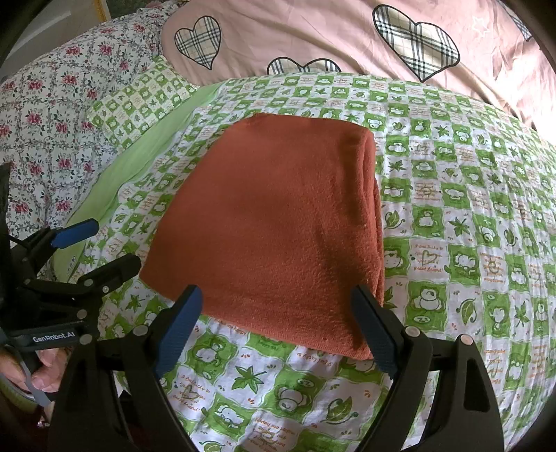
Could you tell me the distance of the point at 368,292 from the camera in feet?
0.329

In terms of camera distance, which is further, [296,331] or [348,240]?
[348,240]

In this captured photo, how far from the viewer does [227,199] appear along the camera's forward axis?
215 millimetres

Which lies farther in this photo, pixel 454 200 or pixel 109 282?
pixel 454 200

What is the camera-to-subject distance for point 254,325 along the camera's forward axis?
0.495 ft

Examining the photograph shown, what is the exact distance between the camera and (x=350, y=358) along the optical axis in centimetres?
14.0

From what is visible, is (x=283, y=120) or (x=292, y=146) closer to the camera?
(x=292, y=146)

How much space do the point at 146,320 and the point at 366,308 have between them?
0.720 feet

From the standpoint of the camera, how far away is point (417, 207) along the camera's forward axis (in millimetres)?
205

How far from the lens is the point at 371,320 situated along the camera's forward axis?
86 mm

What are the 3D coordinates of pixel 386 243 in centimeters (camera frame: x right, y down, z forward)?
(11.1, 1.4, 19.5)

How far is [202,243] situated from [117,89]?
27.33 inches

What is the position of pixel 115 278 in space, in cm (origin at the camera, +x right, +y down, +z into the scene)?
(-11.0, 3.4, 11.4)

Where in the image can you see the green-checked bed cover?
(469, 243)

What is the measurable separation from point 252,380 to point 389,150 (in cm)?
33.5

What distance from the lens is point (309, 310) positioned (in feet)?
0.488

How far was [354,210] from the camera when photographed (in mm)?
179

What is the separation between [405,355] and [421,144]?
320mm
